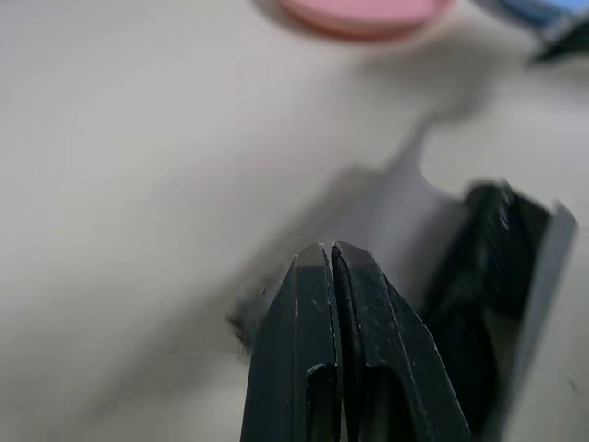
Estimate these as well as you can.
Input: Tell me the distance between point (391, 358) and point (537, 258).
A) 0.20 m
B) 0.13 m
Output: B
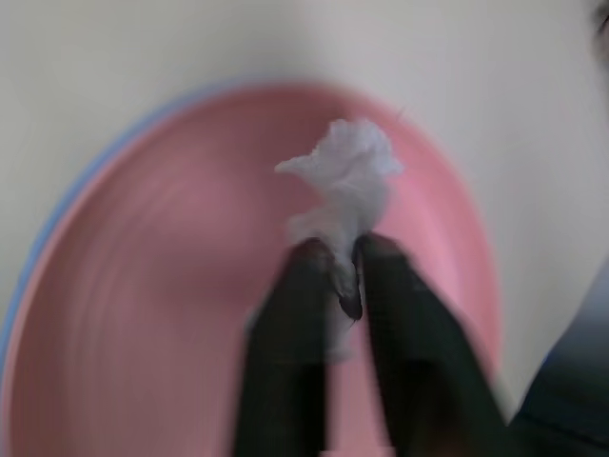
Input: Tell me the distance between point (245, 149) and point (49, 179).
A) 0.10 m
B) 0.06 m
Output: B
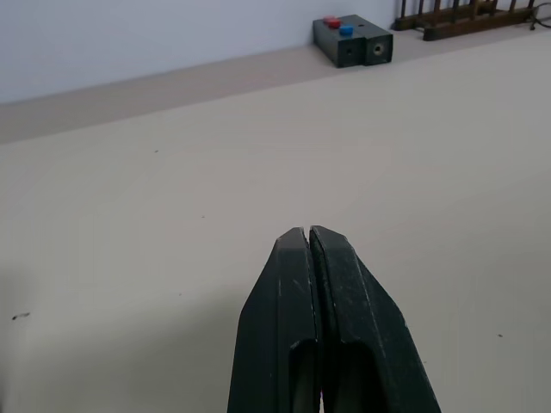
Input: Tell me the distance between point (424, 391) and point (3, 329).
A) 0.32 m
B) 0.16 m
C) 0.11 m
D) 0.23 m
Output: D
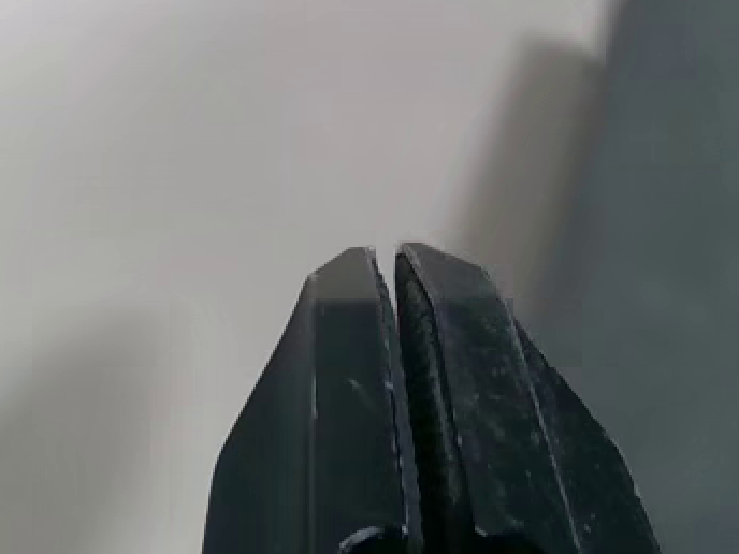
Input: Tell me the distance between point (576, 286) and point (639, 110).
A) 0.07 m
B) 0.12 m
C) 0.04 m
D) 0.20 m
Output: C
